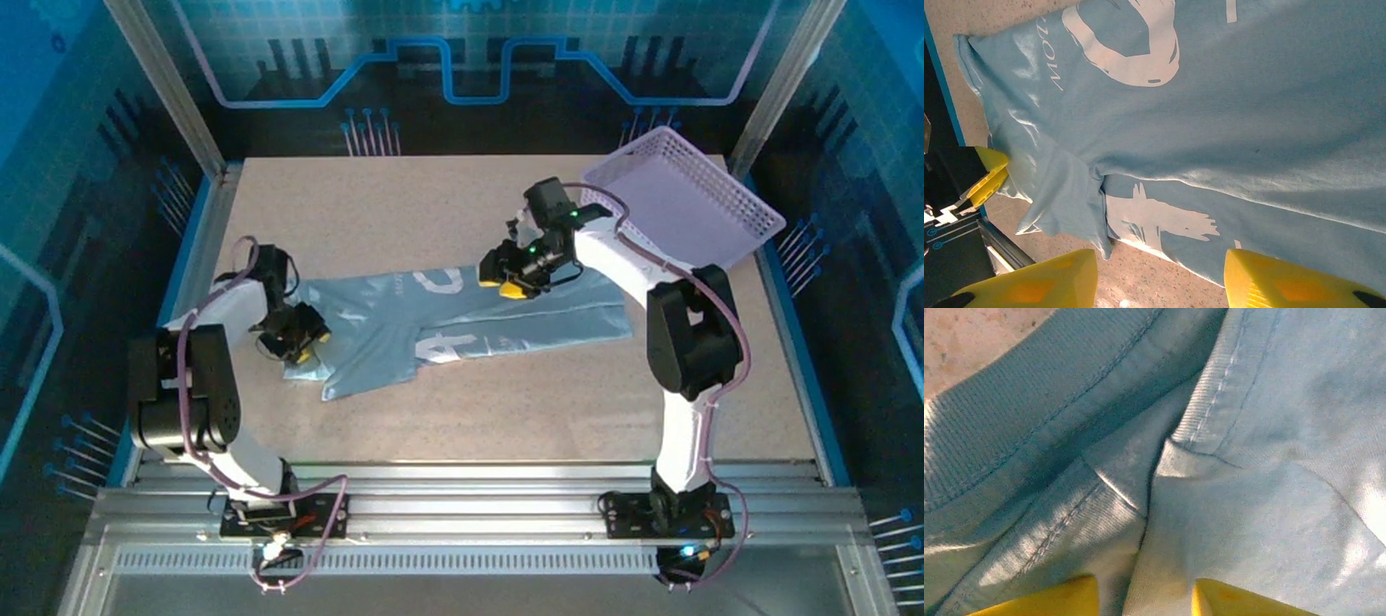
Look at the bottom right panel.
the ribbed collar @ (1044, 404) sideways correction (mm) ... left 24
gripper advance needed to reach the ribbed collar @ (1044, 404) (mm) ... 6
